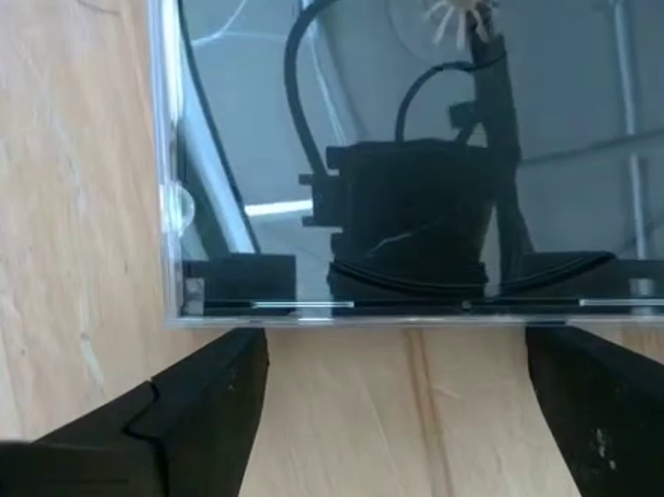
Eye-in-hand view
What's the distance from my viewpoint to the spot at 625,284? Around 10.1 centimeters.
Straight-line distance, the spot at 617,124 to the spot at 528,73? Around 2.2 centimeters.
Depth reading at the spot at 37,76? Around 11.9 centimeters.
